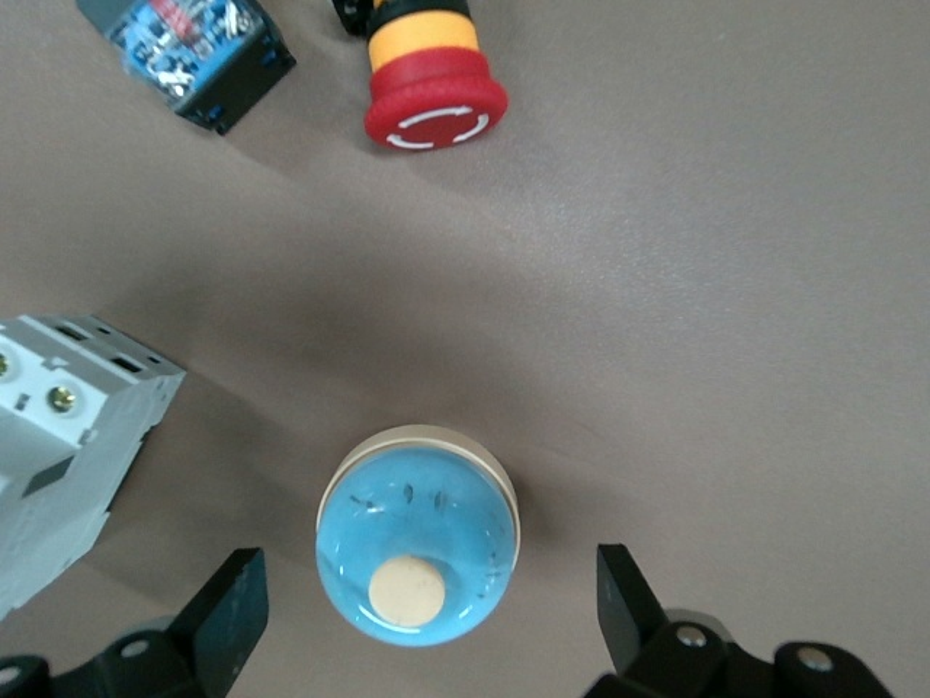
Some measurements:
what correction lines the end effector up with the blue bell at (416, 534)? horizontal and vertical
Report lengths in centimetres.
Left by 0.3 cm and up by 1.3 cm.
